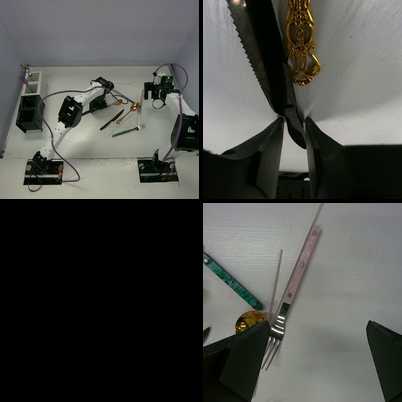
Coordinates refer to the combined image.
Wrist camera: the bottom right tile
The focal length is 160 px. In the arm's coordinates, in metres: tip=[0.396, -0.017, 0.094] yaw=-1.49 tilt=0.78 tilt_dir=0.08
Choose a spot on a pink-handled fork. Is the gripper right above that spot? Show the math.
Pink-handled fork: at (297, 271)
Spot straight below the gripper: (318, 311)
Gap right in the image ≈ -0.028 m
Gap up in the image ≈ 0.057 m
Image right, in the arm's axes = (cos(yaw), sin(yaw)) = (cos(-1.49), sin(-1.49)) = (0.081, -0.997)
Image up, in the arm's axes = (-sin(yaw), cos(yaw)) = (0.997, 0.081)
Move = gap right × image right + gap up × image up = -0.028 × (0.081, -0.997) + 0.057 × (0.997, 0.081) = (0.055, 0.033) m
Target = tip + move = (0.396, -0.017) + (0.055, 0.033) = (0.451, 0.016) m
Length of the move = √(0.055² + 0.033²) = 0.064 m
Lined up (within 0.02 m)? 0.064 ≥ 0.02, so no
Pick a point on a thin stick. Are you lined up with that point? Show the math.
Thin stick: at (275, 277)
Spot straight below the gripper: (318, 311)
Gap right in the image ≈ -0.062 m
Gap up in the image ≈ 0.049 m
Image right, in the arm's axes = (cos(yaw), sin(yaw)) = (cos(-1.49), sin(-1.49)) = (0.081, -0.997)
Image up, in the arm's axes = (-sin(yaw), cos(yaw)) = (0.997, 0.081)
Move = gap right × image right + gap up × image up = -0.062 × (0.081, -0.997) + 0.049 × (0.997, 0.081) = (0.044, 0.066) m
Target = tip + move = (0.396, -0.017) + (0.044, 0.066) = (0.440, 0.049) m
Length of the move = √(0.044² + 0.066²) = 0.079 m
Lined up (within 0.02 m)? 0.079 ≥ 0.02, so no
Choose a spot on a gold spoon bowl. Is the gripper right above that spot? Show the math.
Gold spoon bowl: at (250, 321)
Spot straight below the gripper: (318, 311)
Gap right in the image ≈ -0.088 m
Gap up in the image ≈ -0.009 m
Image right, in the arm's axes = (cos(yaw), sin(yaw)) = (cos(-1.49), sin(-1.49)) = (0.081, -0.997)
Image up, in the arm's axes = (-sin(yaw), cos(yaw)) = (0.997, 0.081)
Move = gap right × image right + gap up × image up = -0.088 × (0.081, -0.997) + (-0.009) × (0.997, 0.081) = (-0.016, 0.087) m
Target = tip + move = (0.396, -0.017) + (-0.016, 0.087) = (0.380, 0.070) m
Length of the move = √((-0.016)² + 0.087²) = 0.088 m
Lined up (within 0.02 m)? 0.088 ≥ 0.02, so no
